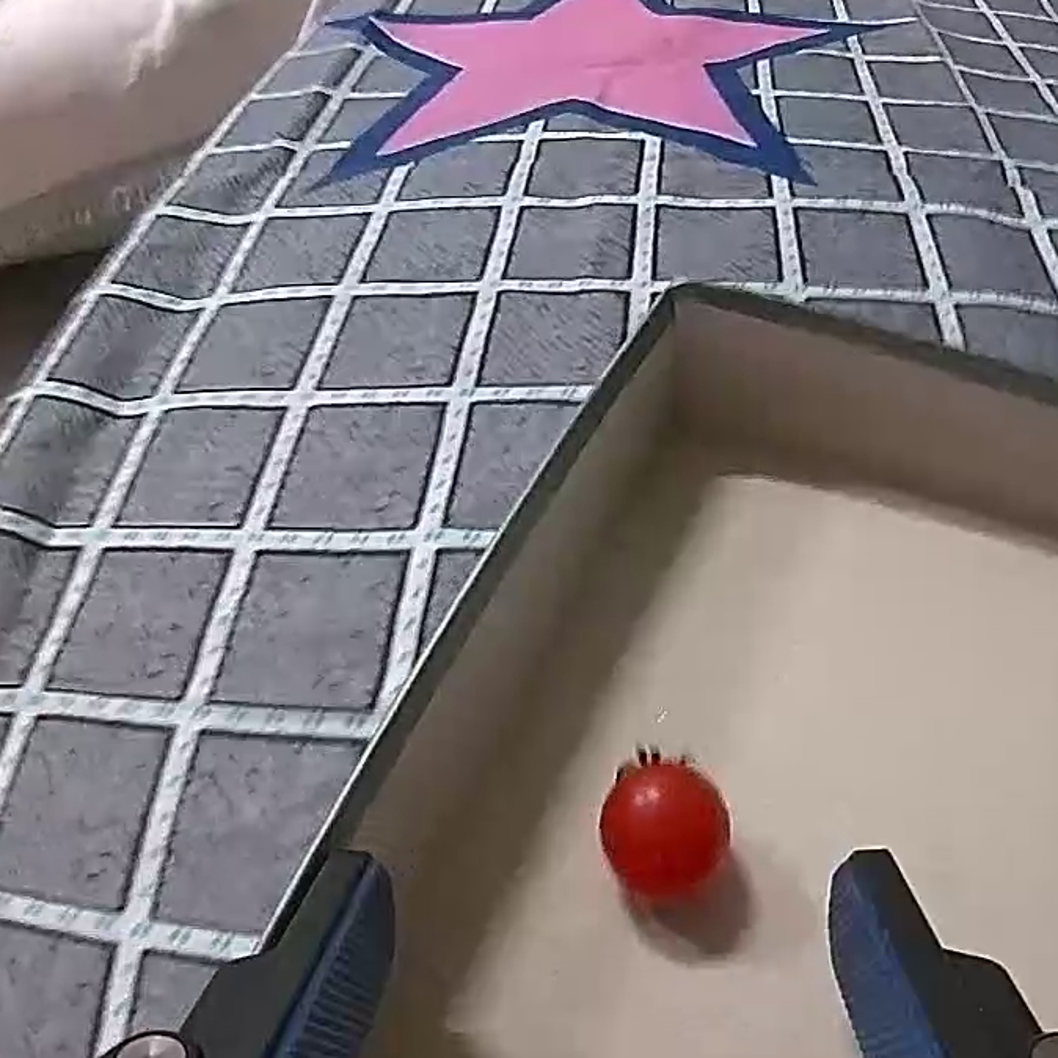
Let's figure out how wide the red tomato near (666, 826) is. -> 19 millimetres
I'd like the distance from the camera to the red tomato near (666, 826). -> 135 millimetres
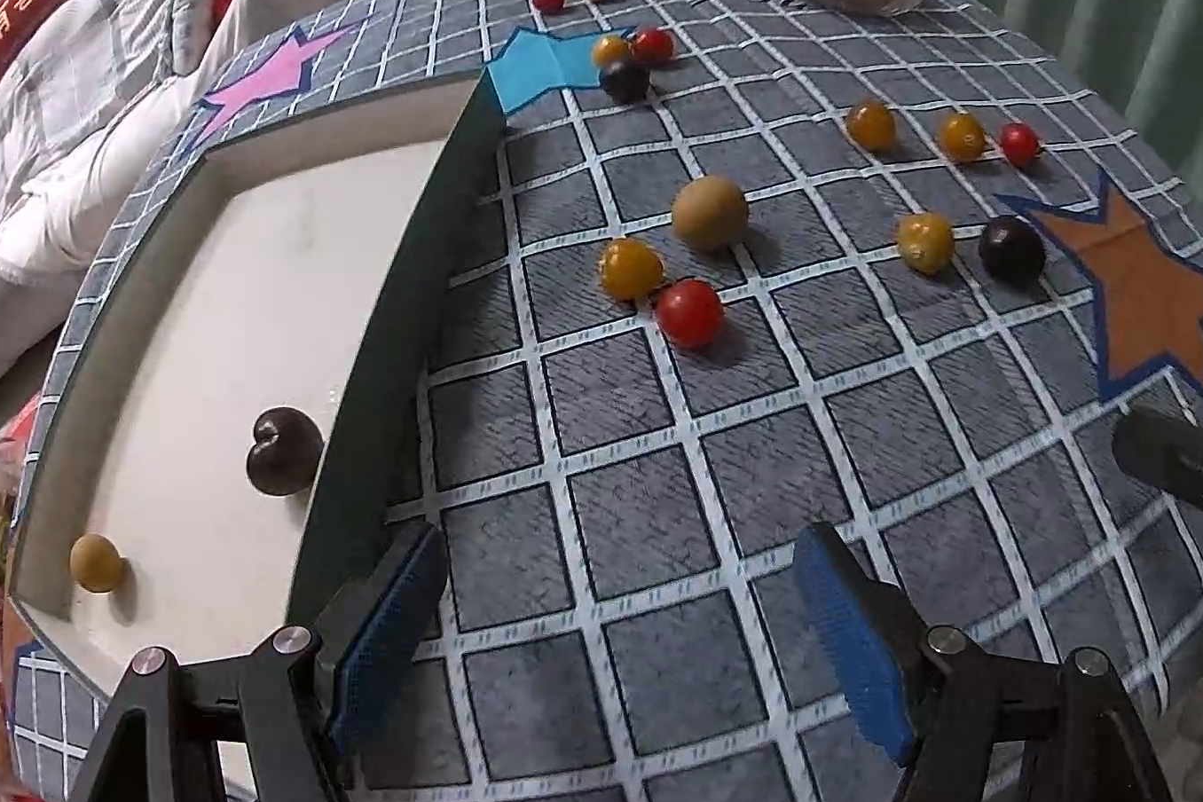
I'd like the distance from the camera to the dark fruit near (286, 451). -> 144 millimetres
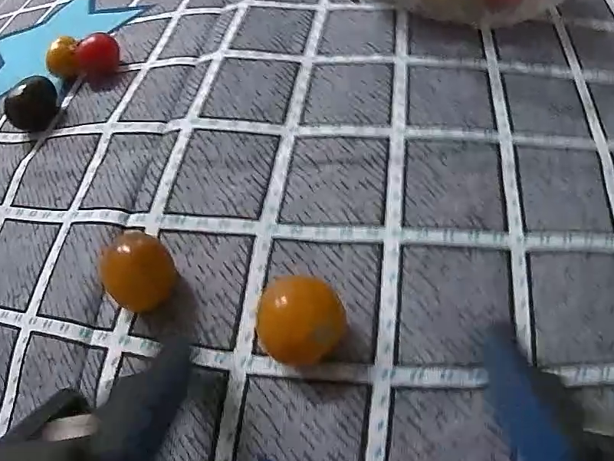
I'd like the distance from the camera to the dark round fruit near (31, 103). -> 176 millimetres
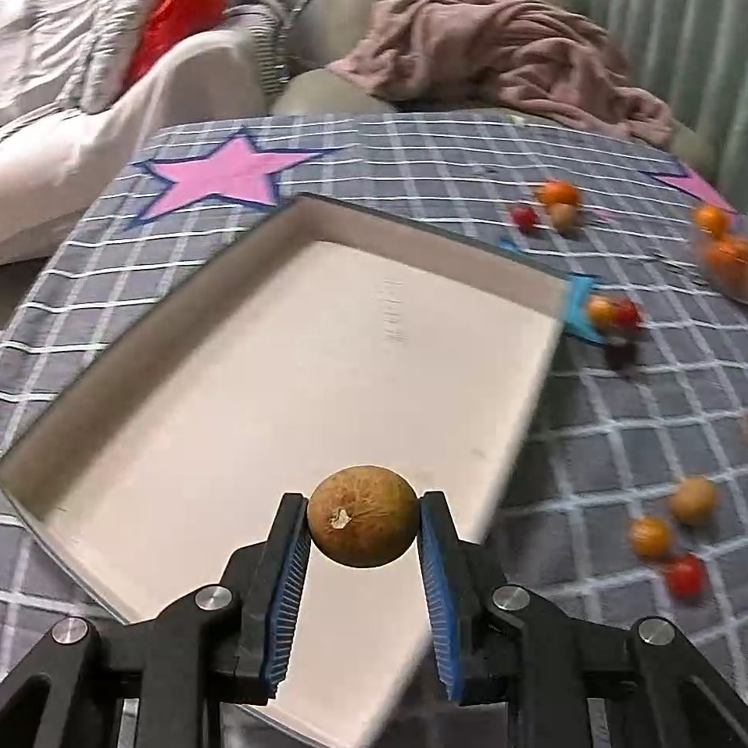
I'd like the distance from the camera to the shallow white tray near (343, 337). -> 288 millimetres
